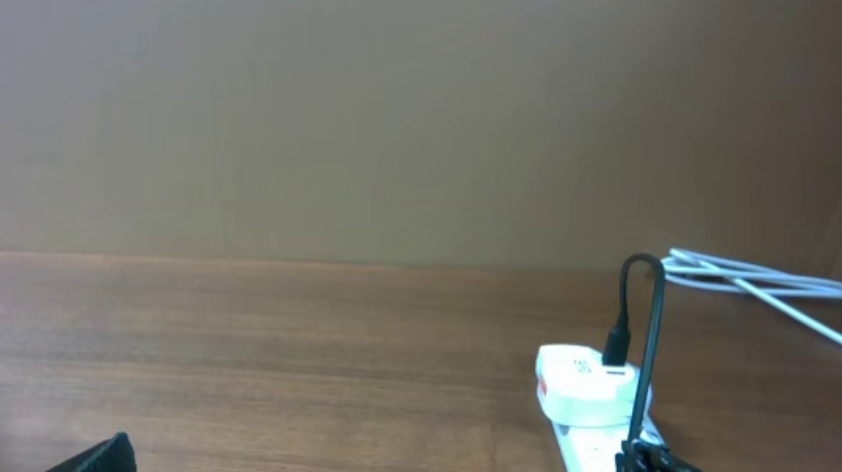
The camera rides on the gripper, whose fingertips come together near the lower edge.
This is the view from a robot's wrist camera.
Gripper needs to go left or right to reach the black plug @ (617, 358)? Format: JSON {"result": "right"}
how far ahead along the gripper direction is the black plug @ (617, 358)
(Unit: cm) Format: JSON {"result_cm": 22.3}
